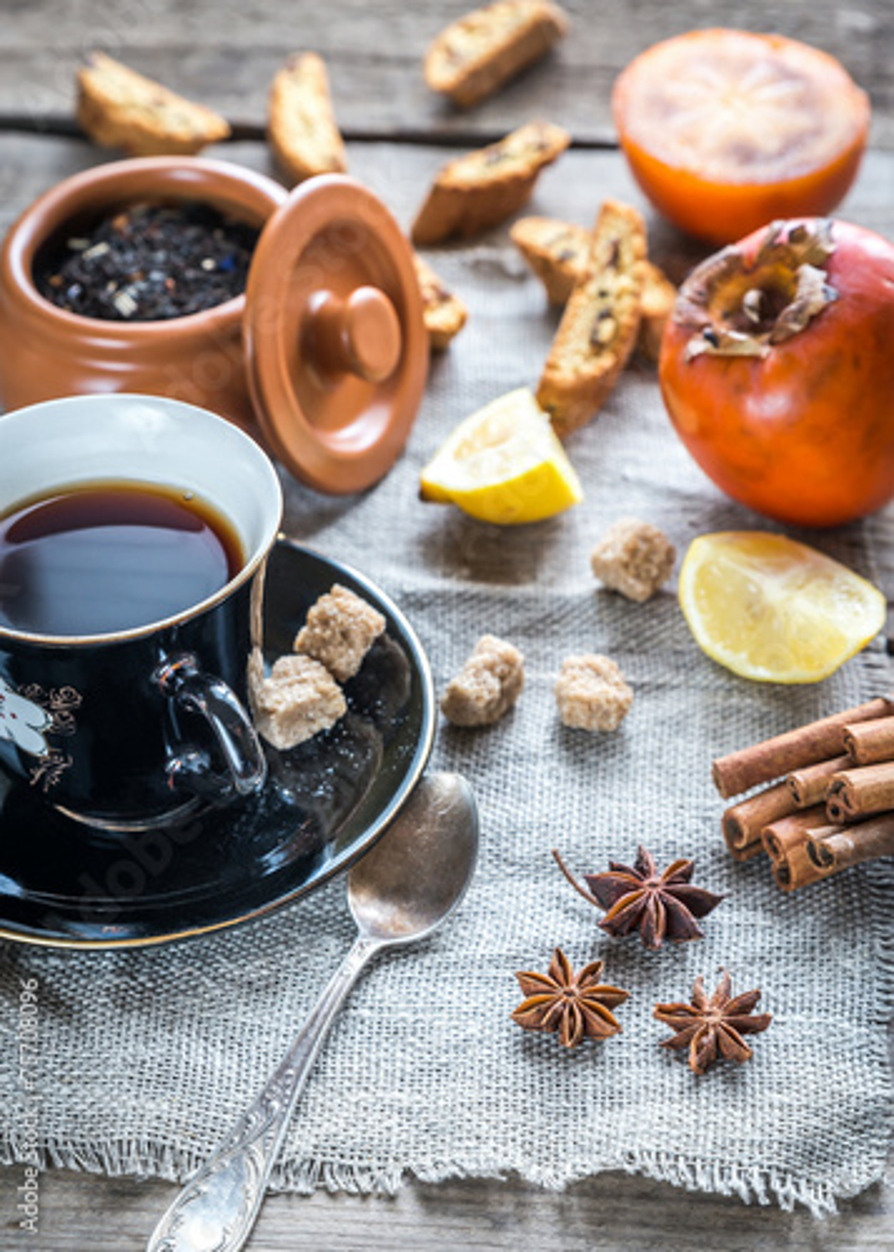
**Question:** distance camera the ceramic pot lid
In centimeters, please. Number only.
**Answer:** 54.7

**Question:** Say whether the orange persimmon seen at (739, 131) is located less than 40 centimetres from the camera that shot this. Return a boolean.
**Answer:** False

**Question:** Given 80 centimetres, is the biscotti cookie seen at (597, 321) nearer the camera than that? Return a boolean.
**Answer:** True

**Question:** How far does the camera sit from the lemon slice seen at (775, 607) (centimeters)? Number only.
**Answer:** 52.9

